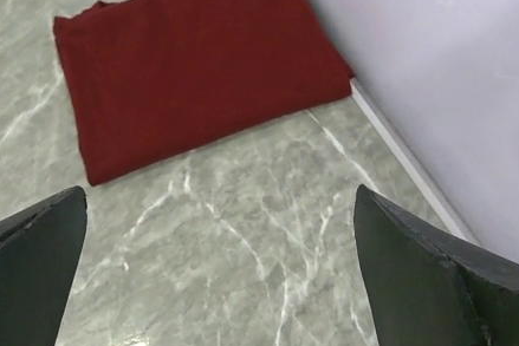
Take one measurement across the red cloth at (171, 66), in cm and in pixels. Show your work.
Actual span: about 26.4 cm
Opposite edges: (73, 102), (314, 16)
Span in the image = sqrt((314 - 73)^2 + (102 - 16)^2) = 256 px
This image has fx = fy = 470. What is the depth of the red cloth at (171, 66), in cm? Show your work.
Distance = focal length * actual span / span in the image = 470 * 26.4 / 256 = 48.5 cm
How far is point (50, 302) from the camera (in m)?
0.121
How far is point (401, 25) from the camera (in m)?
0.362
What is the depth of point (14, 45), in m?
0.534
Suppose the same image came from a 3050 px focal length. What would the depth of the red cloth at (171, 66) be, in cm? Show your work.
Distance = focal length * actual span / span in the image = 3050 * 26.4 / 256 = 314.5 cm
